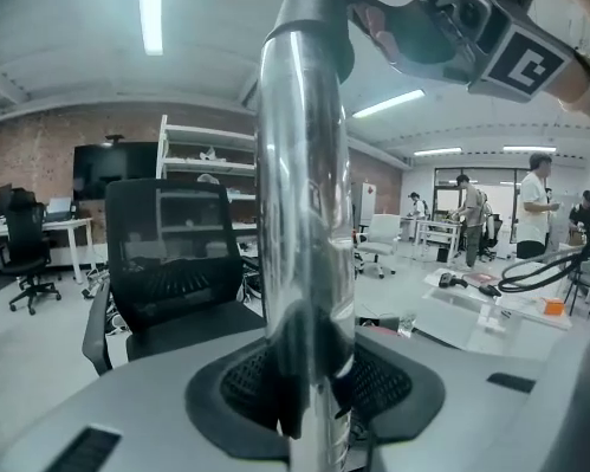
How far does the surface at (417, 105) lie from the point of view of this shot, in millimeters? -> 2534
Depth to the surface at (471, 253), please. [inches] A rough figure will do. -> 99
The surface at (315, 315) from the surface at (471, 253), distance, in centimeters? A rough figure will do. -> 415
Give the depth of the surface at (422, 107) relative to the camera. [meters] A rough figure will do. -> 2.52
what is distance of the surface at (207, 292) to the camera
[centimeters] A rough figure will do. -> 71
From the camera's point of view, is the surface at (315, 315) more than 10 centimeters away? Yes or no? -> No
